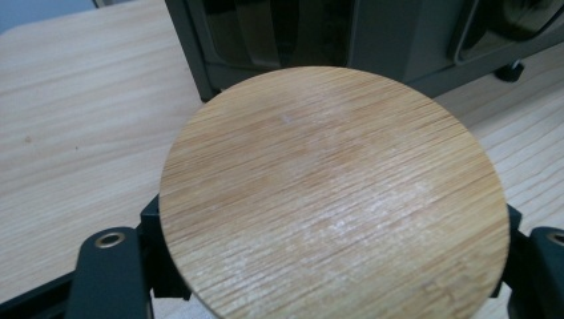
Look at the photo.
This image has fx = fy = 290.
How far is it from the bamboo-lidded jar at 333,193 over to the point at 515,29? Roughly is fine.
About 16 cm, straight-line.

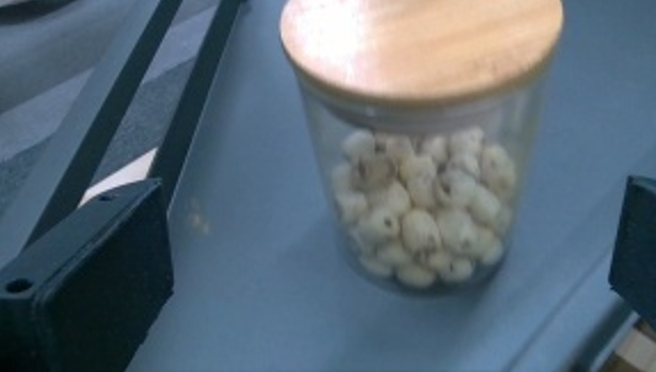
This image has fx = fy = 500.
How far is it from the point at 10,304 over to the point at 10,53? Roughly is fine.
About 212 cm, straight-line.

